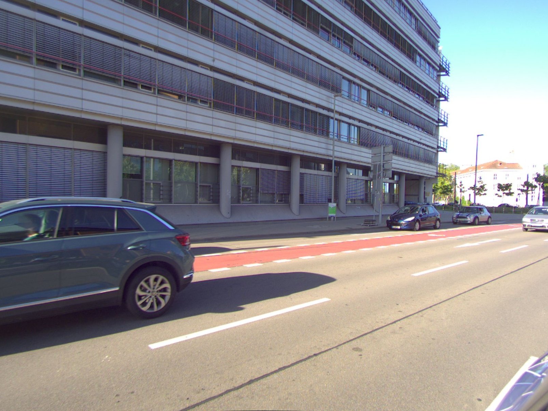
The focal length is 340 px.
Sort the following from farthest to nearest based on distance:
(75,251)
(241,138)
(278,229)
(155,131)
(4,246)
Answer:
(241,138)
(278,229)
(155,131)
(75,251)
(4,246)

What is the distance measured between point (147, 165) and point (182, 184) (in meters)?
1.99

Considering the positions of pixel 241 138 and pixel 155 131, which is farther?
pixel 241 138

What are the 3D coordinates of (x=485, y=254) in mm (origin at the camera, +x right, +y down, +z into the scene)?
(6289, 1395, 10364)

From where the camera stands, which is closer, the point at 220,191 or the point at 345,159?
the point at 220,191

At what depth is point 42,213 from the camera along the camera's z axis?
12.6 ft

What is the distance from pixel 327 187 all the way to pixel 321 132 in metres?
4.62

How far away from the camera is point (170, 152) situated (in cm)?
1641

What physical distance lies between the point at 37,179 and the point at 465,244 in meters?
16.3

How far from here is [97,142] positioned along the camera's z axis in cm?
1419

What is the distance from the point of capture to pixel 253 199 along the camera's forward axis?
21.0 metres

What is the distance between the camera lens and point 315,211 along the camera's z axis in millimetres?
24428

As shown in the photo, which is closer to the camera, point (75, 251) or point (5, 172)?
point (75, 251)

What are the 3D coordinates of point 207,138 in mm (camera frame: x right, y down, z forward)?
(-3419, -3314, 17238)

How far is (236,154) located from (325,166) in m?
9.19

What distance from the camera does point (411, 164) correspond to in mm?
35573

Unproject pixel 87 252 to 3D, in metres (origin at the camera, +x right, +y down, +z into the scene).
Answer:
(-2.18, 0.52, 3.91)

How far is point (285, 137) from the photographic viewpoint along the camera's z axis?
68.3 feet

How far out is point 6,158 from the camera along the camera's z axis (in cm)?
1185

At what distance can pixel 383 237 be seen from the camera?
1537cm

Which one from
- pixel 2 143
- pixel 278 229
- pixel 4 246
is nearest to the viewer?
pixel 4 246

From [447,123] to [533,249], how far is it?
3839cm

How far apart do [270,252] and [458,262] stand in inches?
200
